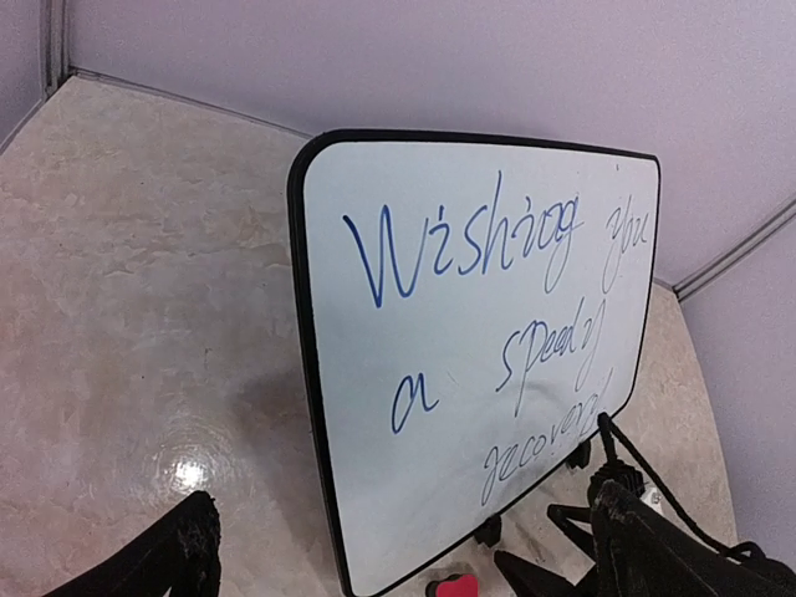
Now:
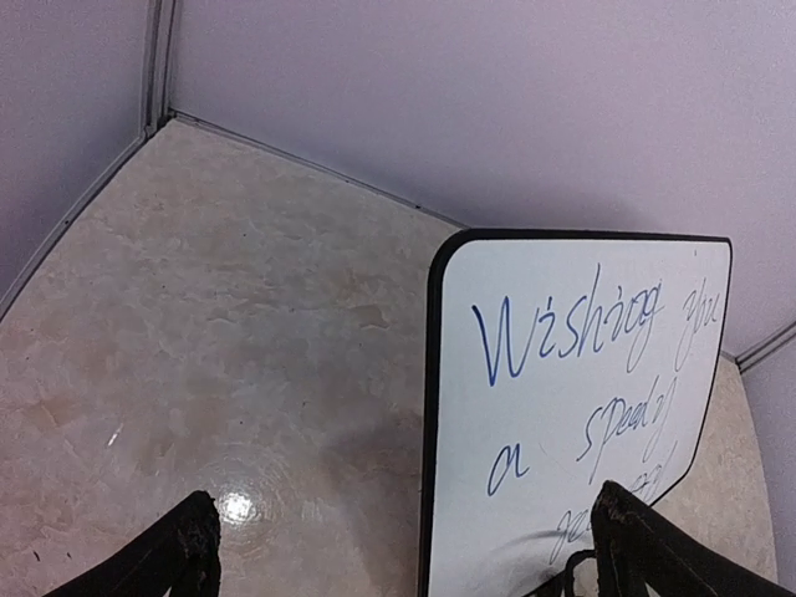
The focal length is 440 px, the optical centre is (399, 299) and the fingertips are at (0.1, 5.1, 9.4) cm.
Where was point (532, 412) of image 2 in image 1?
[434, 337]
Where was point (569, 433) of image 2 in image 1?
[482, 360]
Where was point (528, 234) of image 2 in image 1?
[406, 136]
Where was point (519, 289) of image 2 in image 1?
[400, 196]
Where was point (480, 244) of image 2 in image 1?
[347, 146]
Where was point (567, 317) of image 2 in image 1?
[465, 229]
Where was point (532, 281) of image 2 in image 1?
[417, 188]
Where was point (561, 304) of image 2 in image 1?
[456, 214]
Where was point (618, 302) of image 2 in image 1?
[527, 215]
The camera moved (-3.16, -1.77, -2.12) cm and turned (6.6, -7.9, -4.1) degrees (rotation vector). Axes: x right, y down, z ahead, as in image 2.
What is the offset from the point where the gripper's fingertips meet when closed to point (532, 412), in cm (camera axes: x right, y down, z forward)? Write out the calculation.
Match in image 1: (434, 337)
Lens distortion: too large to triangulate
Estimated depth: about 24.9 cm
Right of the camera: about 8.0 cm
Down from the camera: about 6.8 cm
From the fingertips = (right, down, depth) - fingertips = (8.0, 6.8, 24.9) - (0.1, 5.1, 9.4) = (7.9, 1.7, 15.5) cm
Between the fingers? no
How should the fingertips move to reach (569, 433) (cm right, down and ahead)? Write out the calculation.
Match in image 1: (482, 360)
Lens distortion: too large to triangulate
Estimated depth: about 27.4 cm
Right of the camera: about 11.5 cm
Down from the camera: about 9.1 cm
From the fingertips = (right, down, depth) - fingertips = (11.5, 9.1, 27.4) - (0.1, 5.1, 9.4) = (11.4, 4.0, 18.0) cm
Between the fingers? no
